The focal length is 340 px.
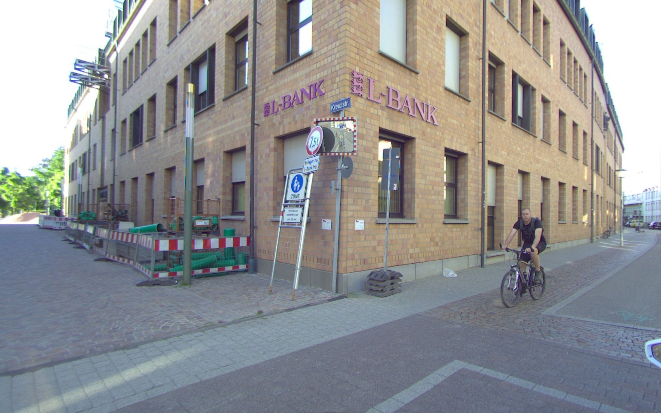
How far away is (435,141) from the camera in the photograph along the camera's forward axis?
9.53 meters

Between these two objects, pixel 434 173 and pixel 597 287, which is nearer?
pixel 597 287

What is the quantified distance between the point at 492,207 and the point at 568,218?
34.3ft

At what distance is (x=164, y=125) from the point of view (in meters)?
15.5

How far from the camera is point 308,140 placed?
685 cm

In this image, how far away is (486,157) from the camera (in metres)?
11.9

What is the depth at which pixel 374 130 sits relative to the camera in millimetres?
7707

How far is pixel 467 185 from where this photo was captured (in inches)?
430

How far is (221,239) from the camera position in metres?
8.78

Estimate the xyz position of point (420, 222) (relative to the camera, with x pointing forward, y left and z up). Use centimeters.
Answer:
(901, -232, -33)

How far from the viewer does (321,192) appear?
24.3 ft

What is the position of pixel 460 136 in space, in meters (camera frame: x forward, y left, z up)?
(10.51, -3.94, 2.17)

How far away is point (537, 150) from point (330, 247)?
13446 millimetres

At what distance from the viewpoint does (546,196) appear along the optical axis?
17062mm

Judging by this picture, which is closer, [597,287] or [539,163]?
[597,287]

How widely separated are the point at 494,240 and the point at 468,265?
295cm

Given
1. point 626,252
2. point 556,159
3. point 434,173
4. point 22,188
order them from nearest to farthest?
point 434,173, point 626,252, point 556,159, point 22,188

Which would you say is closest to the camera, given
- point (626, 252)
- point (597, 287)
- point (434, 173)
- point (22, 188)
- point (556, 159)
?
point (597, 287)

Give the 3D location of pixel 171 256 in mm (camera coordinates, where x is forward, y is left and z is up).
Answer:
(8271, 3927, -1121)

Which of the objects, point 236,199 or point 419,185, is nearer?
point 419,185

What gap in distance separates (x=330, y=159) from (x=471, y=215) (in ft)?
20.3

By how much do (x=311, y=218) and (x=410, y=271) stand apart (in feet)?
9.82

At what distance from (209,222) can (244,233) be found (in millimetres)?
984
